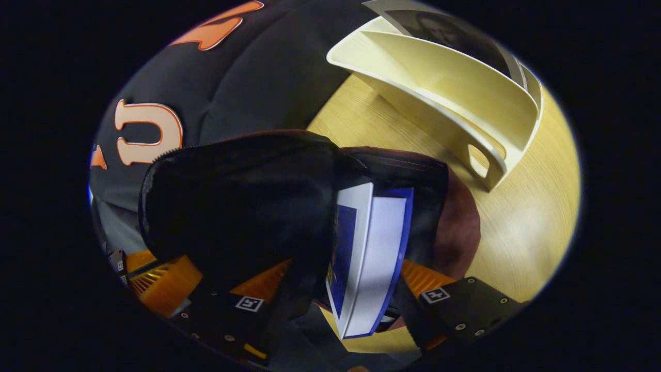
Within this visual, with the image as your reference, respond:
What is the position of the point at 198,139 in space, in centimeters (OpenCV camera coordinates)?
(-36.1, -15.7, 31.8)

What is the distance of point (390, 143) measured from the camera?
285mm

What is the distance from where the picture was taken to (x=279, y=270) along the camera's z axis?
11.4 centimetres

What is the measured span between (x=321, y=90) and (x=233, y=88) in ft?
0.788

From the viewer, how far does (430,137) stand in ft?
0.798

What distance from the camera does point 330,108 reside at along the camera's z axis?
17.14 inches

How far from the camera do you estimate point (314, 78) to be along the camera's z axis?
33.2 centimetres

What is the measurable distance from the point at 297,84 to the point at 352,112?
0.165m

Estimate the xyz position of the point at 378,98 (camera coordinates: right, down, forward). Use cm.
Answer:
(10.7, -23.7, 31.4)

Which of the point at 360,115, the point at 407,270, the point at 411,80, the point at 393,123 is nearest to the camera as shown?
the point at 407,270

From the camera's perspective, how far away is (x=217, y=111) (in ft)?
0.939

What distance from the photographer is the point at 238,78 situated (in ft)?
0.787

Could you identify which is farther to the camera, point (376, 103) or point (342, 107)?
point (342, 107)

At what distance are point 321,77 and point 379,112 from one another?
0.196 metres

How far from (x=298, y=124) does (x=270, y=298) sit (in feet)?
1.620

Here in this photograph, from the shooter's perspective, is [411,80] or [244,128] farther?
[244,128]

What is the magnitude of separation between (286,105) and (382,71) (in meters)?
0.287

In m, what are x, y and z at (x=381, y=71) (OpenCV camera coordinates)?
(0.075, -0.200, 0.176)

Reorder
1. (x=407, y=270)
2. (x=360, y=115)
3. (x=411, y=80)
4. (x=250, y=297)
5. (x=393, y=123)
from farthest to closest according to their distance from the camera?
(x=360, y=115)
(x=393, y=123)
(x=411, y=80)
(x=407, y=270)
(x=250, y=297)

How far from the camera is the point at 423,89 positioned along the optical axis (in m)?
0.213

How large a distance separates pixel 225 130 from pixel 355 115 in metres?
0.341

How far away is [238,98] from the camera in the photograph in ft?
0.953

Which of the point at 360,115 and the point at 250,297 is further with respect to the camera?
the point at 360,115
